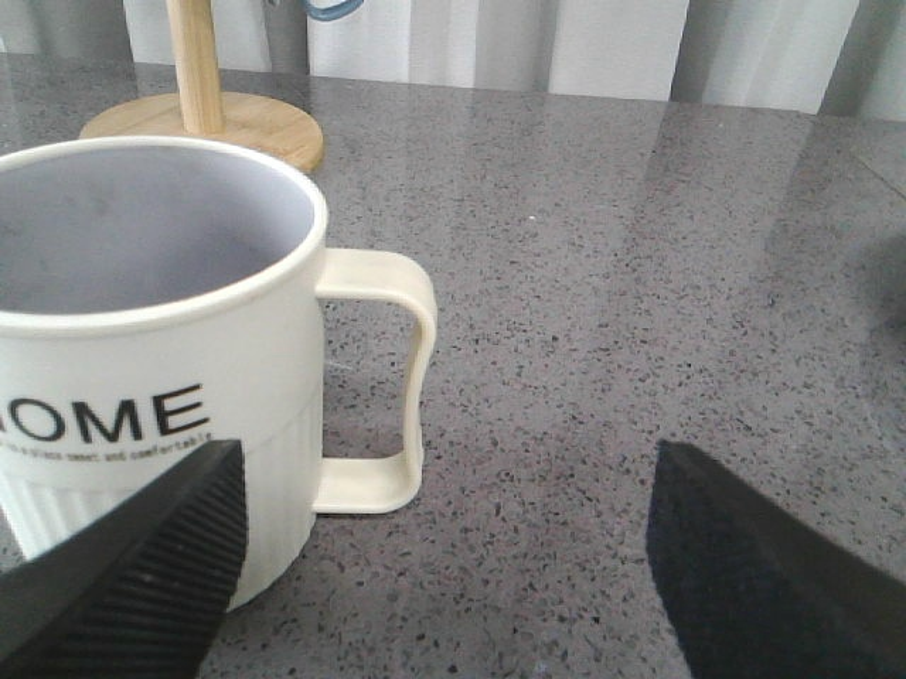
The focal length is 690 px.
Question: From the camera's view, compared with the cream handle near (x=390, y=384), is the cup near (x=143, y=326) right or left?
Answer: left

Question: Does the cream handle near (x=390, y=384) have to move farther from or closer to the camera to get to the cup near (x=143, y=326)?
Answer: closer

